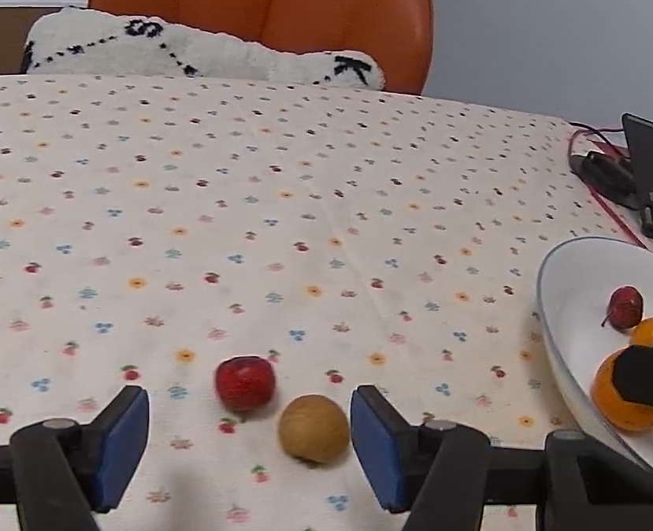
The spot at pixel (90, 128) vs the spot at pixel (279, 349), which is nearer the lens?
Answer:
The spot at pixel (279, 349).
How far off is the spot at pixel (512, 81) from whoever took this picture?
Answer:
140.8 centimeters.
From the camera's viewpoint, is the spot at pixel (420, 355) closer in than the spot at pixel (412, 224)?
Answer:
Yes.
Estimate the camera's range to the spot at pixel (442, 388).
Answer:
26.8 centimeters.
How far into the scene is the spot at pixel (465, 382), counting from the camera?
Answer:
27.5 centimeters.
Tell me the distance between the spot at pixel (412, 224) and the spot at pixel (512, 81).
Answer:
120.5 centimeters.
